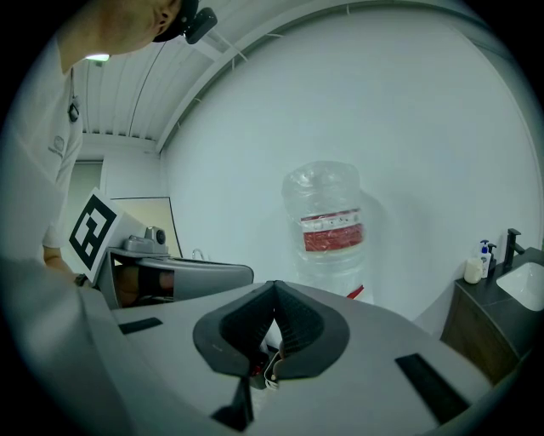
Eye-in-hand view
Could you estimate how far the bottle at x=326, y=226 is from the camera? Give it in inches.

Roughly 12.7 inches from the viewpoint.

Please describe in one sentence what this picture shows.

A wide-angle view from a gripper shows a white-walled room with a large clear water bottle, a sink to the right, and a person in a white shirt standing to the left beside a black-and-white square marker.

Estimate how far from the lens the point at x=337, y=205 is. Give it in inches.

Maybe 12.6 inches.

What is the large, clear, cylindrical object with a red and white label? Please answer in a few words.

A large plastic water bottle

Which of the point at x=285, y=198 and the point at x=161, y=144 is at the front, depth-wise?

The point at x=285, y=198 is closer.

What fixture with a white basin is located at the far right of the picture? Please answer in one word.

Sink

